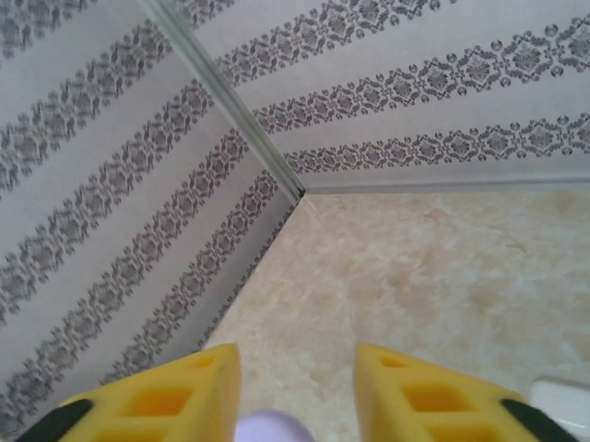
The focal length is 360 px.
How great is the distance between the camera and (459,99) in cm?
56.2

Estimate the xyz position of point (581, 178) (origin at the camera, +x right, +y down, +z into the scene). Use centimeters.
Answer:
(43.2, -7.1, 54.1)

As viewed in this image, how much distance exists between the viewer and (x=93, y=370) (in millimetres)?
666

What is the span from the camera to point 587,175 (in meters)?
0.54

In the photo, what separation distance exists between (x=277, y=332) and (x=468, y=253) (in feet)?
1.16

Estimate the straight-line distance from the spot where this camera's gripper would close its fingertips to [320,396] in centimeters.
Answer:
49.3

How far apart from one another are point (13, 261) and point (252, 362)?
1.397ft

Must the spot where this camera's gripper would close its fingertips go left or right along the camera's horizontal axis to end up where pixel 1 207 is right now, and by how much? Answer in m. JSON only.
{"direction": "left", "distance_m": 0.460}

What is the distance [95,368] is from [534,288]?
2.419 ft

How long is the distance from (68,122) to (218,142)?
30.1 cm

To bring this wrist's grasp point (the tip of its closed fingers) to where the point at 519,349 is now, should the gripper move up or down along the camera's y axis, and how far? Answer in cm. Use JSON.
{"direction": "down", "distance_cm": 11.5}

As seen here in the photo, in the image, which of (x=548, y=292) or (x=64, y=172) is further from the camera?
(x=64, y=172)

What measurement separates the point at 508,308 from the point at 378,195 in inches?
14.17

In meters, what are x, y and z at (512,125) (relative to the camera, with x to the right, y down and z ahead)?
(0.331, -0.152, 0.549)

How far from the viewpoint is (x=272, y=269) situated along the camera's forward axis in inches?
31.53

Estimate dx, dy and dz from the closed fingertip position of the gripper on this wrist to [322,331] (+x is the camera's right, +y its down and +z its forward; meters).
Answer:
(0.045, 0.146, 0.519)

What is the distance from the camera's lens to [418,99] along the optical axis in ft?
1.97

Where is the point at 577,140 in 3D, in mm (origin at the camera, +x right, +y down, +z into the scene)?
(405, -121, 515)

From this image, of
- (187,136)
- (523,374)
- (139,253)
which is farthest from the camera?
(187,136)

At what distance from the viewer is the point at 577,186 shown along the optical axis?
53.5 centimetres

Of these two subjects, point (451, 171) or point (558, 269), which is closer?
point (558, 269)

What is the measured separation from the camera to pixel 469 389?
0.220 feet

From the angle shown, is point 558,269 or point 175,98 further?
point 175,98

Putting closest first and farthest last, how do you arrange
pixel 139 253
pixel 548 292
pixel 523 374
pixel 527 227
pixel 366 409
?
pixel 366 409 → pixel 523 374 → pixel 548 292 → pixel 527 227 → pixel 139 253

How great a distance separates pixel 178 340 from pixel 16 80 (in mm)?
558

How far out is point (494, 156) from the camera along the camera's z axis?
0.60 meters

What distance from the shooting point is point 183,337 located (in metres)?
0.79
